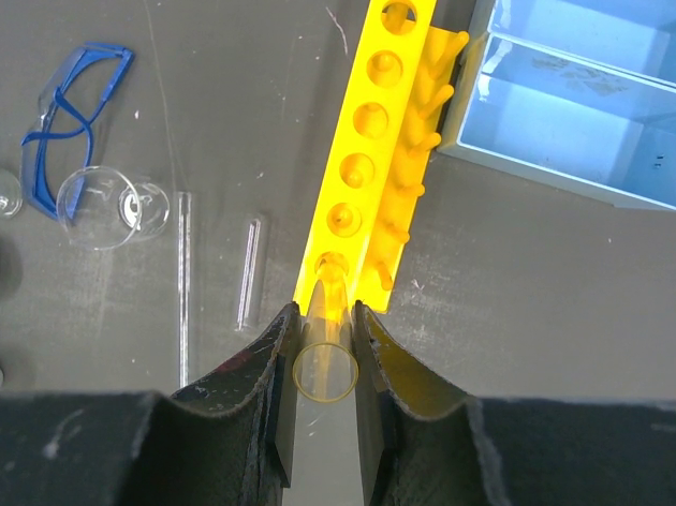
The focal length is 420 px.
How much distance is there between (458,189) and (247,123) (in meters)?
0.185

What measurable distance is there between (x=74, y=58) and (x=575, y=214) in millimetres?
438

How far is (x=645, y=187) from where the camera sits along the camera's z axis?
32.3cm

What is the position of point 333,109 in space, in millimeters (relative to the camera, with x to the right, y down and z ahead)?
(-4, -118, 347)

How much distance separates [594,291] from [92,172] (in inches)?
17.45

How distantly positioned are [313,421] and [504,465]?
0.372 meters

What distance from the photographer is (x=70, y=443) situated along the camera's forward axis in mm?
31

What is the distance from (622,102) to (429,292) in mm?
208

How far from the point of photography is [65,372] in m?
0.369

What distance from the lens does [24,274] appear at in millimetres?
360

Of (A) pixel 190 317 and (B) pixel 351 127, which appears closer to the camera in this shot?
(B) pixel 351 127

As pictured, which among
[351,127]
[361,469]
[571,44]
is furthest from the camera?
[571,44]

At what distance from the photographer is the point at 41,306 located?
362 millimetres

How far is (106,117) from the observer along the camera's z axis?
13.63 inches

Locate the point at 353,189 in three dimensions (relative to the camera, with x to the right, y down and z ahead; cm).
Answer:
(0.8, -3.2, 21.2)

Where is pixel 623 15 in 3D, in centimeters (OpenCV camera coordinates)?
(22.8, -19.0, 33.3)

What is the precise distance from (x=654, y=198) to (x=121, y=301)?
1.428 feet

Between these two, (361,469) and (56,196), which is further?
(56,196)

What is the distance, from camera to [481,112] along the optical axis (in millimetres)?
343

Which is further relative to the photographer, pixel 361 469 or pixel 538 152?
pixel 538 152

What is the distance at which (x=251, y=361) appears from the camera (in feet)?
0.300

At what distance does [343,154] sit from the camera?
21.2cm

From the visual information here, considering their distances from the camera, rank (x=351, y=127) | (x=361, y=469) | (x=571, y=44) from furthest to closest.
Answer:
(x=571, y=44), (x=351, y=127), (x=361, y=469)
